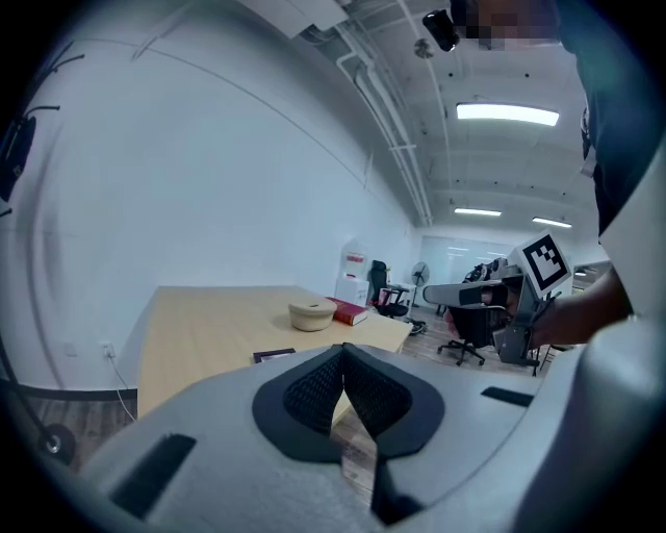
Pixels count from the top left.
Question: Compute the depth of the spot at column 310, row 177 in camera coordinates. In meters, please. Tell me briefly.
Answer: The depth is 1.32 meters.

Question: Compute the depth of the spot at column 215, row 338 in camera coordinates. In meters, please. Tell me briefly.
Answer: The depth is 0.37 meters.

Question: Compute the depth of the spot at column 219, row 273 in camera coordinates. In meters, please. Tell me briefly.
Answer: The depth is 0.86 meters.

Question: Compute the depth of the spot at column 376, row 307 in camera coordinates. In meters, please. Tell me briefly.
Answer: The depth is 2.32 meters.

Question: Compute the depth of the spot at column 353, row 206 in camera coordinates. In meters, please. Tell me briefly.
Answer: The depth is 1.92 meters.

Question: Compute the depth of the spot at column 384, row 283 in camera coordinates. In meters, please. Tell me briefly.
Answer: The depth is 2.66 meters.

